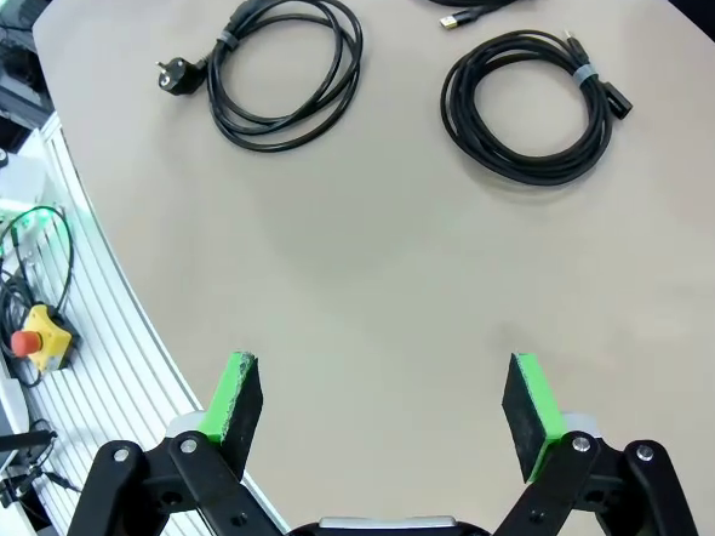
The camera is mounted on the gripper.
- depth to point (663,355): 26.8 centimeters
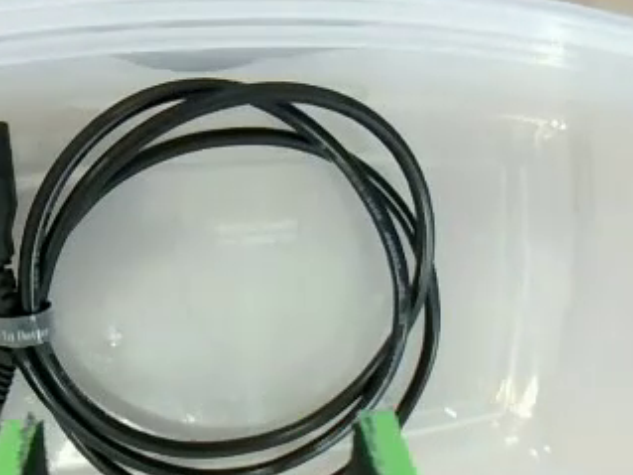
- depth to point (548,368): 32.2 centimeters
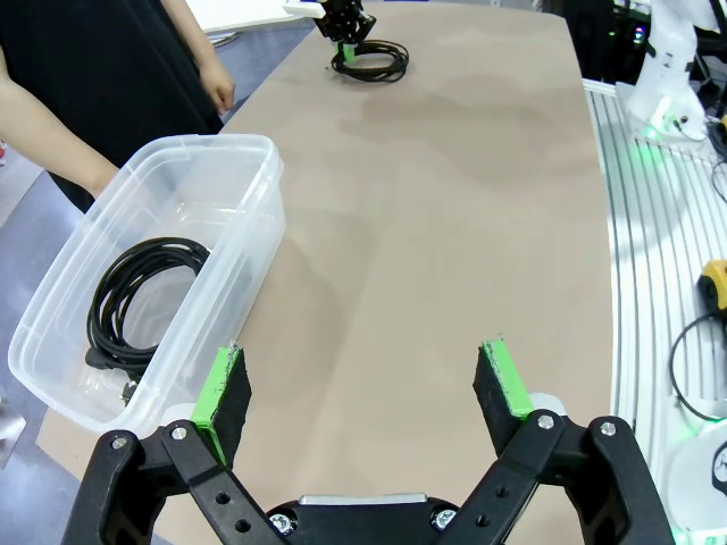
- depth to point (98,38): 48.3 centimeters
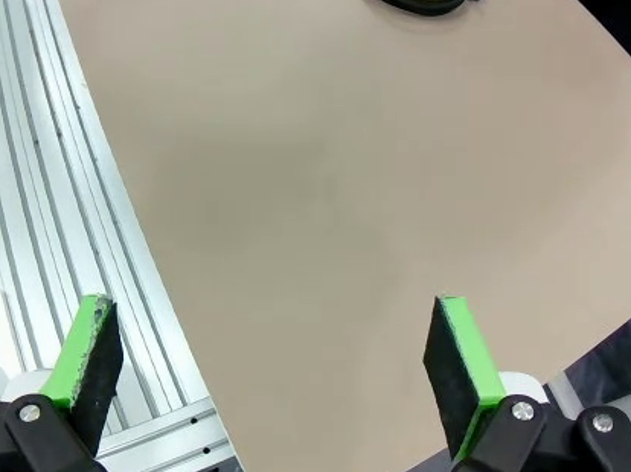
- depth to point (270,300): 38.5 centimeters
